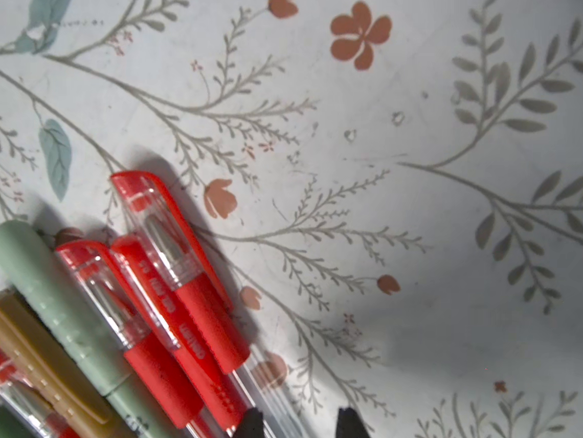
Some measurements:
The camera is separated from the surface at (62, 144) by 11 centimetres.
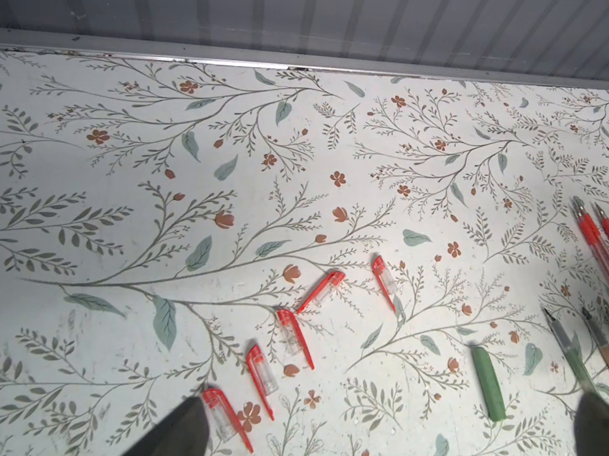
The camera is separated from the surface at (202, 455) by 11 centimetres.
